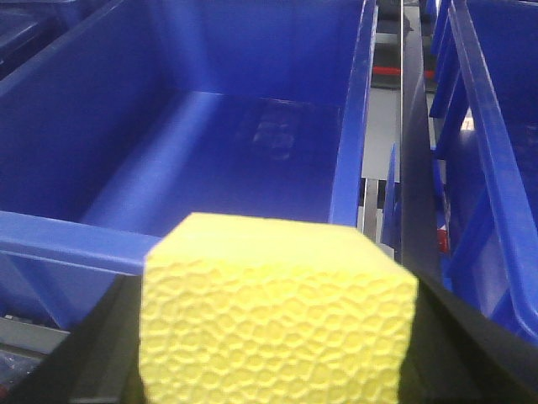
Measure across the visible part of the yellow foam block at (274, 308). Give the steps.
Real size ≈ 5.2 cm
Opposite edges: (140, 308), (414, 308)
Size in the image = 414 - 140 = 274 px
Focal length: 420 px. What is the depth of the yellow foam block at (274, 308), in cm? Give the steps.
Distance from the camera = focal length × real size / size in the image = 420 × 5.2 / 274 = 8.0 cm
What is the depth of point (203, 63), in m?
0.684
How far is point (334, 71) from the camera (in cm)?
64.9
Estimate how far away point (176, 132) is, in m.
0.639
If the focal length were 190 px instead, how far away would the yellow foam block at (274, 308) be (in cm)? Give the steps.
Distance from the camera = focal length × real size / size in the image = 190 × 5.2 / 274 = 3.6 cm
